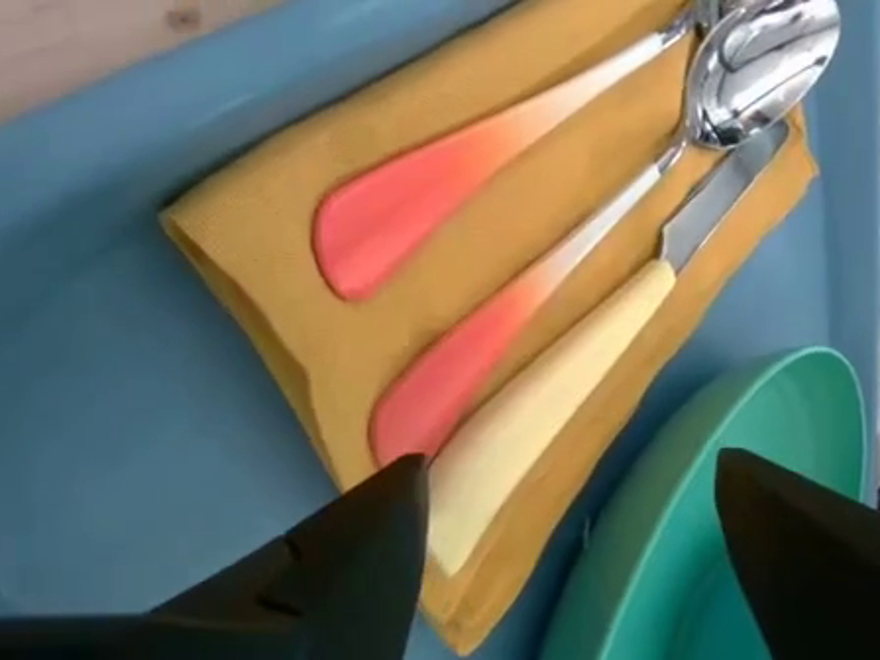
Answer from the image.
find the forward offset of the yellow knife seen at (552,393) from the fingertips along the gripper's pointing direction ~2.2 inches
